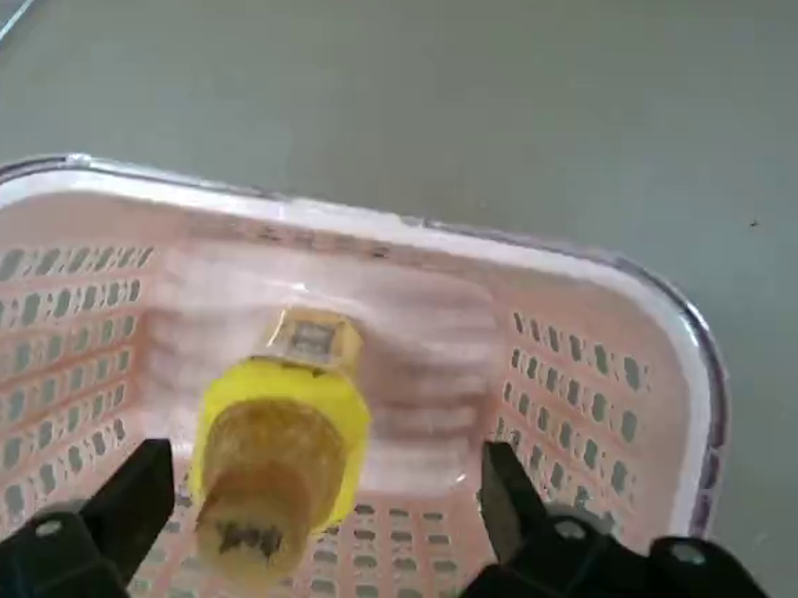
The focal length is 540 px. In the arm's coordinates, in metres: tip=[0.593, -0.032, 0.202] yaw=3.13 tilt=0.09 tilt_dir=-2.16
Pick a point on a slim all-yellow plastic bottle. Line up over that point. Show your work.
Slim all-yellow plastic bottle: at (276, 459)
Going straight down, the gripper lands at: (331, 427)
Gap right in the picture ≈ -0.015 m
Gap up in the picture ≈ -0.002 m
Picture right, in the arm's axes = (cos(yaw), sin(yaw)) = (cos(3.13), sin(3.13)) = (-1.000, 0.012)
Picture up, in the arm's axes = (-sin(yaw), cos(yaw)) = (-0.012, -1.000)
Move = gap right * picture right + gap up * picture up = -0.015 * (-1.000, 0.012) + (-0.002) * (-0.012, -1.000) = (0.015, 0.002) m
Target = tip + move = (0.593, -0.032) + (0.015, 0.002) = (0.608, -0.030) m
Distance to move = sqrt(0.015^2 + 0.002^2) = 0.015 m
Lined up to begin with (within 0.02 m)? 0.015 < 0.02, so yes
